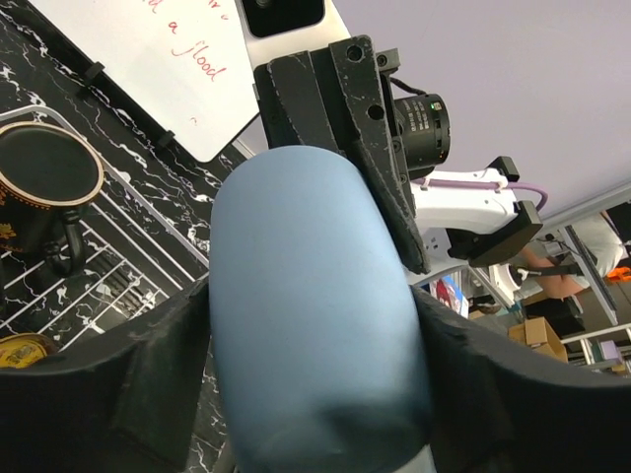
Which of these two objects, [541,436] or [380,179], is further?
[380,179]

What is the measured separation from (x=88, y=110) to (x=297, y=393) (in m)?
0.673

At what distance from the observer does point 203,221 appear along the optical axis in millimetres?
673

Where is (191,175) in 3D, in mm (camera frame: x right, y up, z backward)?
(-228, 117, -700)

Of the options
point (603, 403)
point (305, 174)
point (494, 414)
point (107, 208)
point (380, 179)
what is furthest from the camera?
point (107, 208)

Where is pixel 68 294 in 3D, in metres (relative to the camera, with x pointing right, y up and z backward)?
(-0.309, -0.067, -0.473)

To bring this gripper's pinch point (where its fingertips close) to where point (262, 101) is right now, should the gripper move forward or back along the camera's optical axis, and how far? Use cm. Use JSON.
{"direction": "forward", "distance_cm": 5.1}

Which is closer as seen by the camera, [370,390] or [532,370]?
[532,370]

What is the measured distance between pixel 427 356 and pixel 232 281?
65 millimetres

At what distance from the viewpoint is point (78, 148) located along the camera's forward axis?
1.389ft

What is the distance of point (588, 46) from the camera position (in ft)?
2.097

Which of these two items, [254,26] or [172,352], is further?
[254,26]

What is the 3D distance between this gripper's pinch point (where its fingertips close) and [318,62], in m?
0.119

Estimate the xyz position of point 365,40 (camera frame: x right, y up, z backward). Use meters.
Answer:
(0.024, 0.097, -0.186)

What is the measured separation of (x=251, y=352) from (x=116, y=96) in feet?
2.261

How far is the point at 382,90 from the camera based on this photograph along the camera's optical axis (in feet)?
0.660

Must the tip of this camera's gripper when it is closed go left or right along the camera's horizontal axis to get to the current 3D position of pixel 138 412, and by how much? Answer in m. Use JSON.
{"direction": "left", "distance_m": 0.037}

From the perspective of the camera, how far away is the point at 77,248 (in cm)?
40.7

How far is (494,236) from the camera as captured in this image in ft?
1.493

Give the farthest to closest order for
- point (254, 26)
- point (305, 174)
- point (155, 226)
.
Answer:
point (155, 226) > point (254, 26) > point (305, 174)

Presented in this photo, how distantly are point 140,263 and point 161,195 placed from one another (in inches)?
5.24

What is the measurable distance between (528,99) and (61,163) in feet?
2.486

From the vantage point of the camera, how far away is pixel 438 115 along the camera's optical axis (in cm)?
28.4

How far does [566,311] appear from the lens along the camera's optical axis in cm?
358.6

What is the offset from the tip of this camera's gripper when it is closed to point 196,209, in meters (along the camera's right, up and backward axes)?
(-0.209, 0.073, -0.524)

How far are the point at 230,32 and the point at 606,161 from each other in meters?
0.761

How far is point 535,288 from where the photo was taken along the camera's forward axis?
1.627 m
